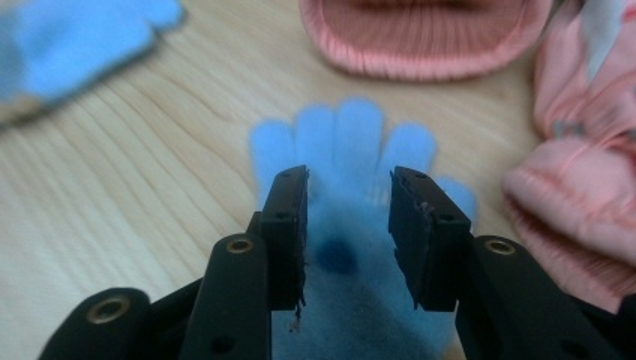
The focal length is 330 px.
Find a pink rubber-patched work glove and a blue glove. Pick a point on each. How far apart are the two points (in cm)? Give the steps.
Pink rubber-patched work glove: at (396, 39), depth ~ 14.1 cm
Blue glove: at (363, 324), depth ~ 8.6 cm
Offset across the image ~ 10.2 cm
Depth offset = 14.1 - 8.6 = 5.5 cm
Distance = sqrt(offset across the image**2 + depth offset**2) = sqrt(10.2**2 + 5.5**2) = 11.6 cm
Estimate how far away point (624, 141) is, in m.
0.095
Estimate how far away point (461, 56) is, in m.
0.143
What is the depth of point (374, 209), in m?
0.109
